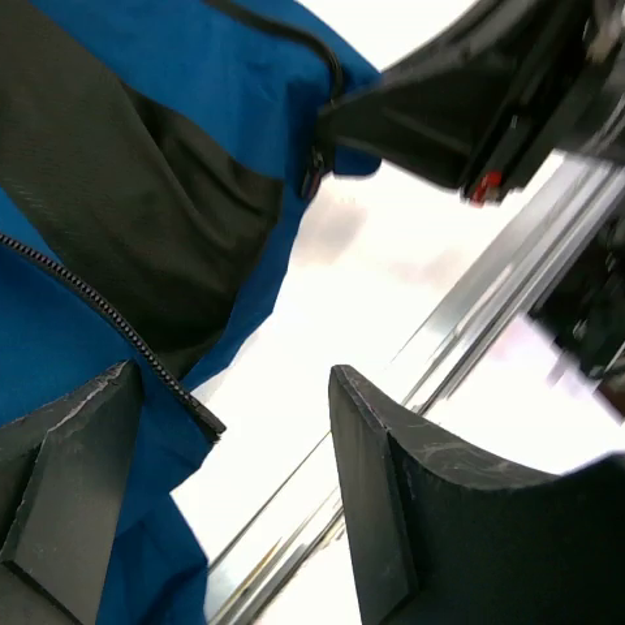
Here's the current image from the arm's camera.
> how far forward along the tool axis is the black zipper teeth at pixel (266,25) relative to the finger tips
191 mm
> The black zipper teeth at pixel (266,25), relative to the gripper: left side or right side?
Right
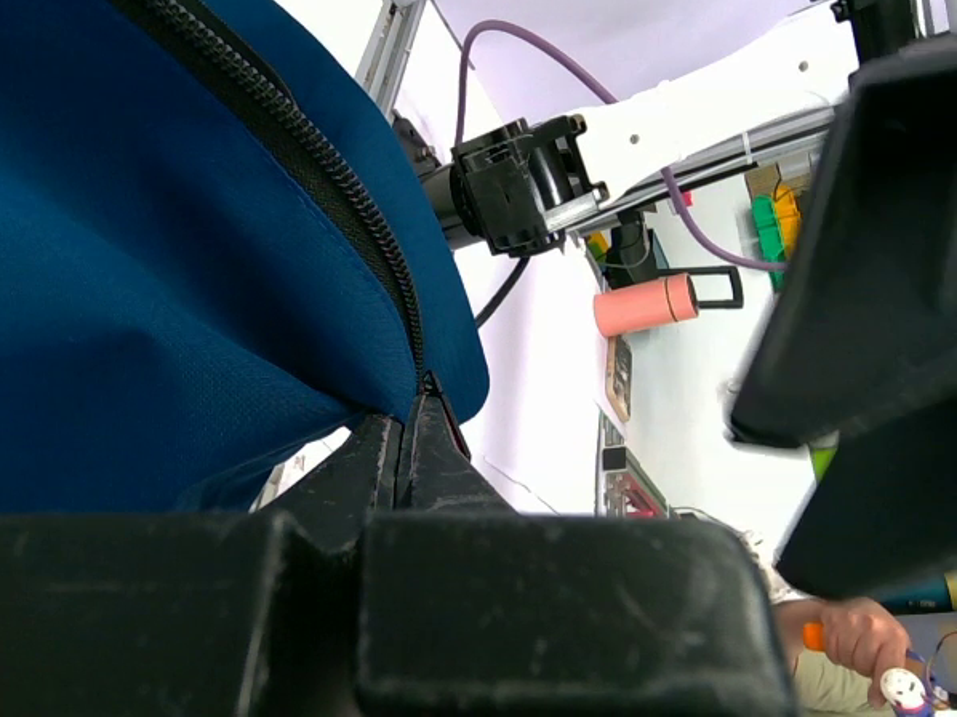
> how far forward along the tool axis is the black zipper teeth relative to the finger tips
20 mm
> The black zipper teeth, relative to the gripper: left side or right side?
Left
